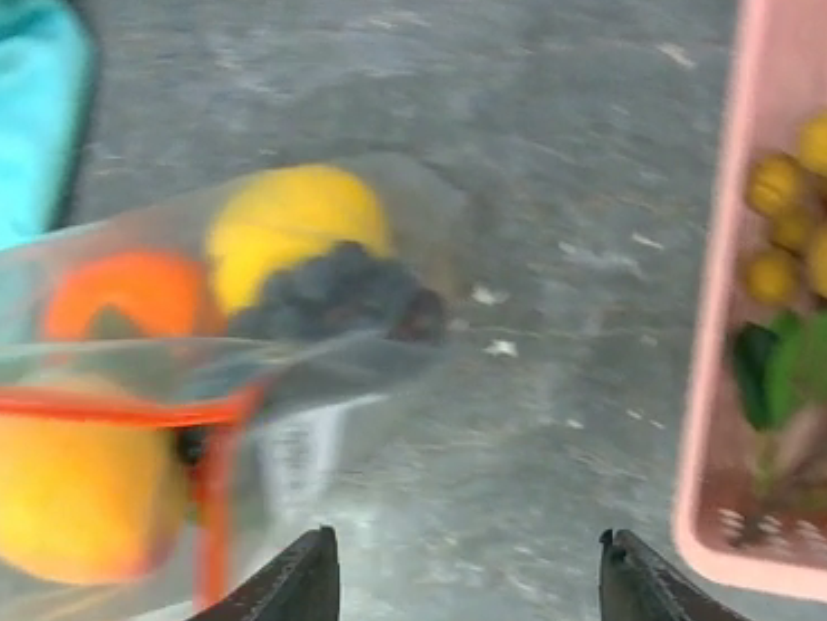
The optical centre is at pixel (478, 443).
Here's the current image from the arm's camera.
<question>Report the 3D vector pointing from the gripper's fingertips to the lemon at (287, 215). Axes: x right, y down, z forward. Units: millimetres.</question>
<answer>(-70, -102, 179)</answer>
